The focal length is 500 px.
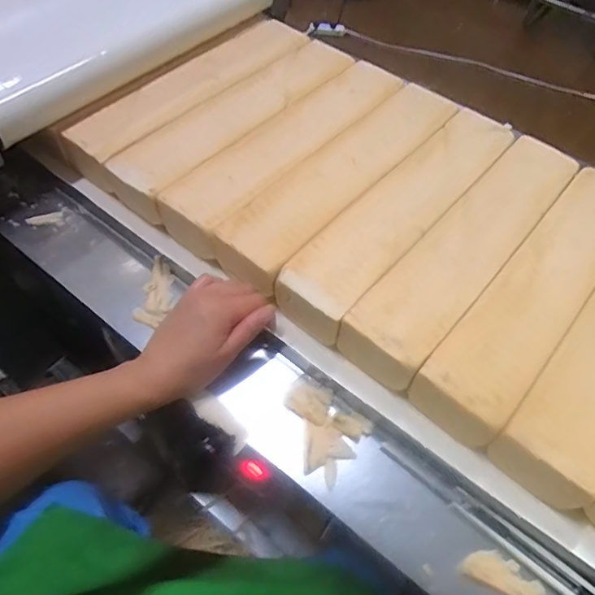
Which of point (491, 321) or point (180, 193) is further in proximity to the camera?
point (180, 193)

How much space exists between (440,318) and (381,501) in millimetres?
159

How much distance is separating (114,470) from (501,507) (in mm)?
1029

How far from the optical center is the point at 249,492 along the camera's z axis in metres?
1.164

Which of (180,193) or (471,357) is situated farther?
(180,193)

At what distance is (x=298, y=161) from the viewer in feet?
1.765

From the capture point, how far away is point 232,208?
49.3 cm

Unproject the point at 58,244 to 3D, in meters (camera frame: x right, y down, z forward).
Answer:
(-0.249, -0.055, 0.518)

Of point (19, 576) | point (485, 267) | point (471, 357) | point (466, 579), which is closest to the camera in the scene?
point (466, 579)

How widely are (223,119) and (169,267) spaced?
0.192 meters

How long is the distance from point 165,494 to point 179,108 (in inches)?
36.72

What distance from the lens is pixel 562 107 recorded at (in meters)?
2.166

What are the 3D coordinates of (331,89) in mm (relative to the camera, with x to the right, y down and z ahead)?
(43, -266, 635)

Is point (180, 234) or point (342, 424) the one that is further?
point (180, 234)

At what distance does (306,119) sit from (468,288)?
0.278 metres

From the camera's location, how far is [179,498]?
46.67 inches

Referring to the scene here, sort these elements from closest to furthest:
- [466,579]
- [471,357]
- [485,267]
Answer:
[466,579] < [471,357] < [485,267]

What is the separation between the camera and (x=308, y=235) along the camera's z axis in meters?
0.470

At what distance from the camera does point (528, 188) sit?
21.30 inches

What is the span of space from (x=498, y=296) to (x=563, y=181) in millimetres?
195

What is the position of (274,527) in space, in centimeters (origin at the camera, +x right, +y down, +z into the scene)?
(-5.3, 53.0, 114.5)

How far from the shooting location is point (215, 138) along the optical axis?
548 mm

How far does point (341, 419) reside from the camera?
1.383 feet
